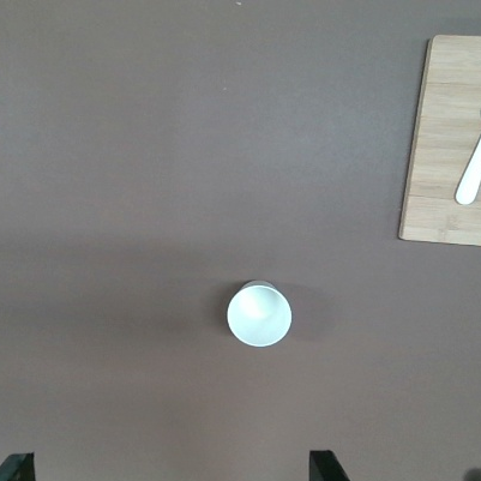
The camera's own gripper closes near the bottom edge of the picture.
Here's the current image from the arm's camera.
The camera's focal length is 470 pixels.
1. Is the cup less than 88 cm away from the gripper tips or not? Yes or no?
yes
